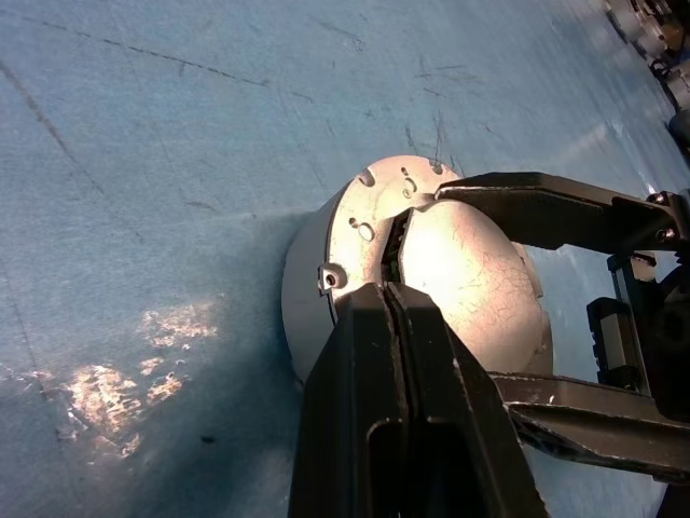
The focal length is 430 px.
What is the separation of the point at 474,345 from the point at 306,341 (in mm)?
47

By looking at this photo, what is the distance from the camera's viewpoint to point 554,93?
0.400 metres

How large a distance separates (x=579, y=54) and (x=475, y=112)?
1.226 feet

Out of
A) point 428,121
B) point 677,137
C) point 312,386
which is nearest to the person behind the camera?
point 312,386

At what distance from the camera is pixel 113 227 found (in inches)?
4.46

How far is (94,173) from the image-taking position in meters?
0.116

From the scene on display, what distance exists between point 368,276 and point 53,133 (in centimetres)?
9.4

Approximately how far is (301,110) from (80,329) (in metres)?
0.118

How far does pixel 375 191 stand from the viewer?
0.422 ft

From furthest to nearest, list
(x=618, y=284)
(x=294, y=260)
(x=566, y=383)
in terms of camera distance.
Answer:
(x=618, y=284) > (x=294, y=260) > (x=566, y=383)

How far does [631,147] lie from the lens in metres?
0.507

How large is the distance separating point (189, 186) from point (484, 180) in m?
0.094

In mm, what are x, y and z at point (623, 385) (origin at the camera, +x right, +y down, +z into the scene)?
(92, 42, 139)

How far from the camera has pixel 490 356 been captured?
0.119 m

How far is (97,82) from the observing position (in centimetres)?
12.7

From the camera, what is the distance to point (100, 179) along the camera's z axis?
0.116 m

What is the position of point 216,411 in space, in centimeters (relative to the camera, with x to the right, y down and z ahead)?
(-3.4, 4.0, 11.1)

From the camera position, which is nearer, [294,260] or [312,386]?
[312,386]

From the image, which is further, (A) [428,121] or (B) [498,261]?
(A) [428,121]

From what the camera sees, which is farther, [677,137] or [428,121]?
[677,137]

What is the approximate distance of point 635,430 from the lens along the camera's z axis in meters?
0.104

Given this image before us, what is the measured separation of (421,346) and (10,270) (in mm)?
94

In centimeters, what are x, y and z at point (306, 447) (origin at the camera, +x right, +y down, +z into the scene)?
(-0.6, 2.7, 6.1)
